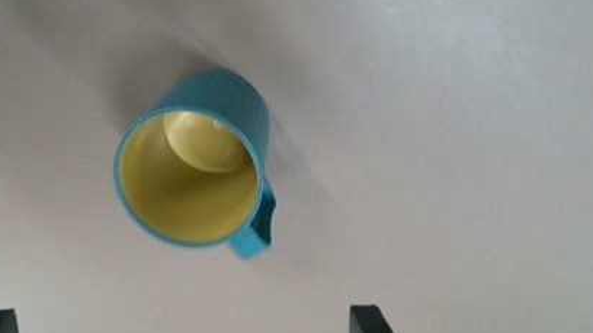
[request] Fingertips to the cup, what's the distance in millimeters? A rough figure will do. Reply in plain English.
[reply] The cup is 197 mm away.
